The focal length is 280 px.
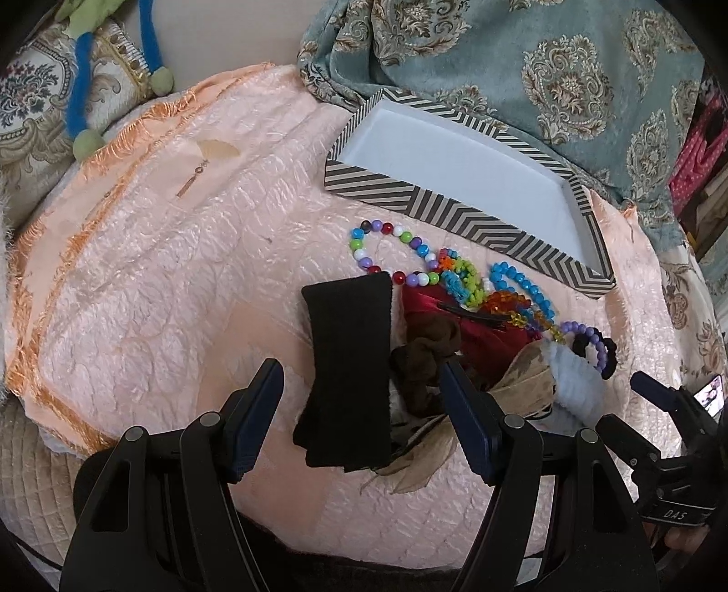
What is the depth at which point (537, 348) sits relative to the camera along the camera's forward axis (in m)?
0.14

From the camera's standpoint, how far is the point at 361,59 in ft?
1.09

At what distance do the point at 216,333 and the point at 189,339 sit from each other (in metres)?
0.02

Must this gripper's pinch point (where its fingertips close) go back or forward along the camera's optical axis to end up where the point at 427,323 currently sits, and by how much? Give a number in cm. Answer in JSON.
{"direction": "forward", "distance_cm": 3.2}

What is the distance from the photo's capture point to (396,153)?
0.29 metres

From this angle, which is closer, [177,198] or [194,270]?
[194,270]

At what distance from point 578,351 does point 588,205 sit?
23.4cm

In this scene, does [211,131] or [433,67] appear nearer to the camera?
[211,131]

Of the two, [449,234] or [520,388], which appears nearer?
[520,388]

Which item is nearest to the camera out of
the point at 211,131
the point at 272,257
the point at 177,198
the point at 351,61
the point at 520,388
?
the point at 520,388

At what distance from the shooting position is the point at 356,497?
13.7 cm

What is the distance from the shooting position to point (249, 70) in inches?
14.22

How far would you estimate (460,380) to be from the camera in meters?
0.09

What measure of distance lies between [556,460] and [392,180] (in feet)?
0.69

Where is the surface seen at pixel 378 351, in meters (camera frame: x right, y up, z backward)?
(0.009, -0.027, -0.139)

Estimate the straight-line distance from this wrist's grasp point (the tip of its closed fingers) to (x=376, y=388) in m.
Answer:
0.01

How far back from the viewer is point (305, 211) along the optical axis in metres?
0.23

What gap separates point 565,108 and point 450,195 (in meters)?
0.37

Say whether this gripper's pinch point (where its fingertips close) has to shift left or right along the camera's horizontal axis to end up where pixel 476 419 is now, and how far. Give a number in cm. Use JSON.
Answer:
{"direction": "right", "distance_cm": 3.6}

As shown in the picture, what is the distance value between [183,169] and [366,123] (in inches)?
8.88

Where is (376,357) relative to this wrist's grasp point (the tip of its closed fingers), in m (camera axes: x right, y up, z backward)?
(0.009, 0.005, -0.008)

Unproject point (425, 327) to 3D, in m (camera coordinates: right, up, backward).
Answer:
(0.038, -0.017, -0.160)

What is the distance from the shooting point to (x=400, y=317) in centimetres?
19.1

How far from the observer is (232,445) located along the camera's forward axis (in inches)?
2.52

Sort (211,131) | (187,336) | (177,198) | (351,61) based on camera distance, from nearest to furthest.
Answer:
(187,336)
(177,198)
(211,131)
(351,61)

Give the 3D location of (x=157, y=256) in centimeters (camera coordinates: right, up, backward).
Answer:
(-13.8, 2.9, -15.3)

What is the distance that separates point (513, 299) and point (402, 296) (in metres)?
0.10
